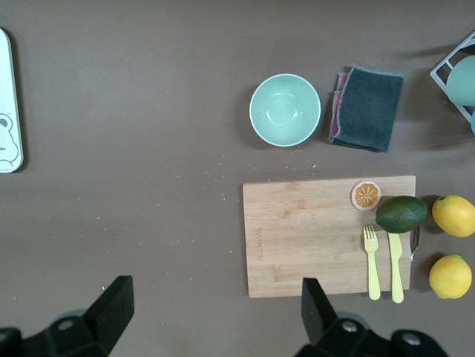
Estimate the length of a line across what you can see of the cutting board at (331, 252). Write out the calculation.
Real size: about 23.8 cm
Endpoints: (328, 179), (334, 294)
Size in the image = sqrt((334 - 328)^2 + (294 - 179)^2) = 115 px
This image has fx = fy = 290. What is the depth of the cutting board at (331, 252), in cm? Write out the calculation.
Distance = focal length * real size / size in the image = 290 * 23.8 / 115 = 60.0 cm
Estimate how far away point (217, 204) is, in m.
0.571
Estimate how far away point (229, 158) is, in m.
0.554
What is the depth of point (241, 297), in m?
0.605
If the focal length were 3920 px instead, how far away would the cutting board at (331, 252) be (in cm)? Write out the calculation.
Distance = focal length * real size / size in the image = 3920 * 23.8 / 115 = 811.3 cm
